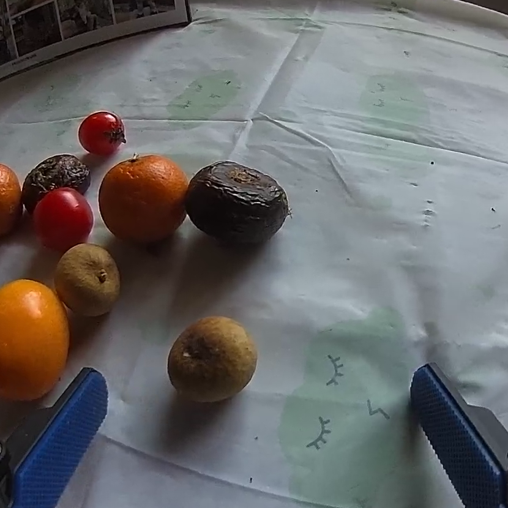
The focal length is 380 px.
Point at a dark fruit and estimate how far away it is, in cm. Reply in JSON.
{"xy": [235, 204], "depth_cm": 13.3}
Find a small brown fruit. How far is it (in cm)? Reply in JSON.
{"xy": [212, 362], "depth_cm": 10.4}
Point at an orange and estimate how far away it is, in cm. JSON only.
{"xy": [21, 337], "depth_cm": 10.4}
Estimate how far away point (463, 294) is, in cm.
12.9
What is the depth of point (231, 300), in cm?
13.9
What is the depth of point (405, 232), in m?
0.149
